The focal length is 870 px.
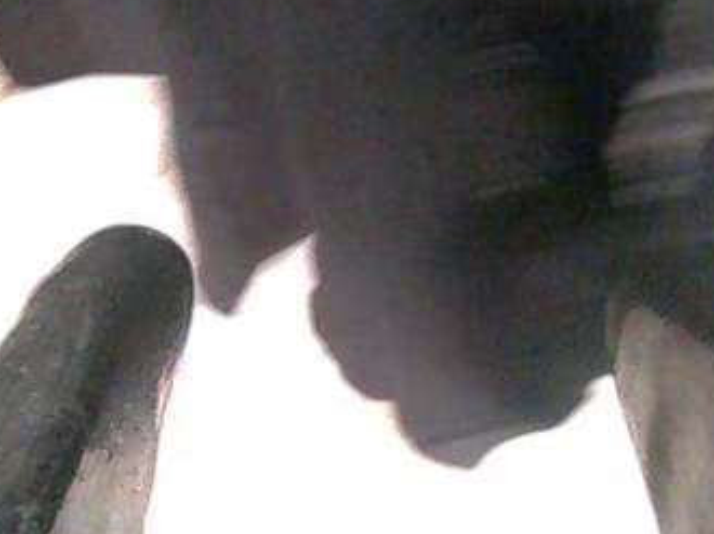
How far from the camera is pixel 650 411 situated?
92 millimetres

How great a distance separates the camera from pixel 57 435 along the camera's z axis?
6.1cm

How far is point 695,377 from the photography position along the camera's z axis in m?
0.079

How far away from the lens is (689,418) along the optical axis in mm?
81

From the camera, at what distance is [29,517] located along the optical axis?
0.056 meters

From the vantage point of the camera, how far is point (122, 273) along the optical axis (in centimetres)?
8.5
